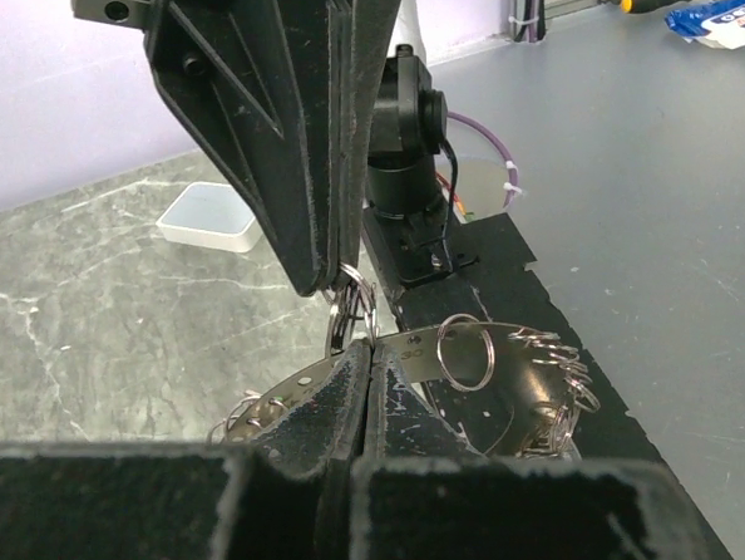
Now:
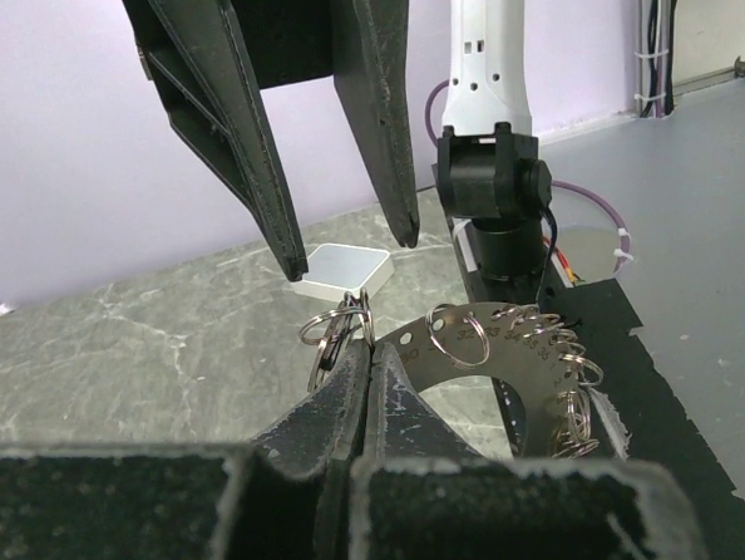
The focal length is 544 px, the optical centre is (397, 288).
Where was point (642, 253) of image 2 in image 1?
[530, 185]
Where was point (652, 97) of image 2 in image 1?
[526, 20]
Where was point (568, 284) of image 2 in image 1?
[462, 220]
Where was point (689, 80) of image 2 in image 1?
[557, 4]
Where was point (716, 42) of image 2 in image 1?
out of view
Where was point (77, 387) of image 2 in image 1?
out of view
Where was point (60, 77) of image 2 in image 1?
out of view
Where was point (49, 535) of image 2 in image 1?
on the gripper
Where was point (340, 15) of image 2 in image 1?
moved
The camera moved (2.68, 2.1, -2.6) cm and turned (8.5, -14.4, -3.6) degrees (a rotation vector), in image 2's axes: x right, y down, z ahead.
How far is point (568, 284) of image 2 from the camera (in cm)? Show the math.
Same point in image 1: (462, 220)
Lens distortion: small
Without the rotation = (462, 220) rotated by (-8.5, 14.4, 3.6) degrees = (609, 309)
Disparity in x = 609 - 568 = 41 px
Pixels from centre = 609 - 397 = 212 px
Depth = (focal length * move right - pixels from centre * move ahead) / disparity = (544 * 2.68 - 212 * (-2.6)) / 41 = (1457.92 - (-551.2)) / 41 = 2009.12 / 41 = 49.0 cm
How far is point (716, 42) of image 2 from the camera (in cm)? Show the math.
Same point in image 1: out of view, so can't triangulate
Depth: about 72.9 cm
